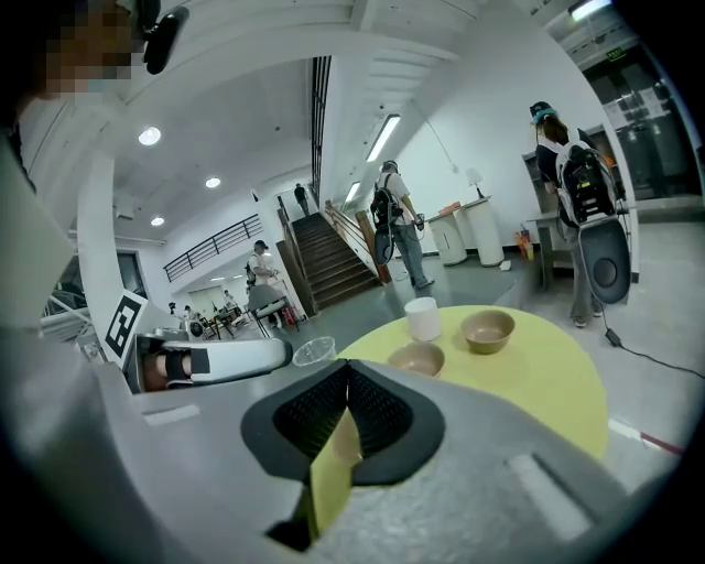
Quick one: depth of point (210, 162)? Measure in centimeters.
391 centimeters.
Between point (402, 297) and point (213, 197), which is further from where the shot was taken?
Point (213, 197).
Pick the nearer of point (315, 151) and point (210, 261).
Point (315, 151).
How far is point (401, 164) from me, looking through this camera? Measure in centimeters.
277 centimeters.
